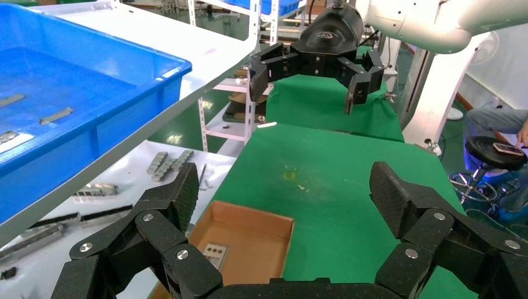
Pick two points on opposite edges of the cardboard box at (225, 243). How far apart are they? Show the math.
True span ≈ 19.1 cm
Opposite edges: (190, 235), (285, 258)
Span in the image = √((285 - 190)² + (258 - 235)²) = 98 px
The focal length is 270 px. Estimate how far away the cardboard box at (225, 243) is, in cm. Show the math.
Depth = focal length × true span / span in the image = 270 × 19.1 / 98 = 52.6 cm
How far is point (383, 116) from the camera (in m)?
1.367
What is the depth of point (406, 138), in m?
1.934
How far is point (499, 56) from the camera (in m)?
2.735
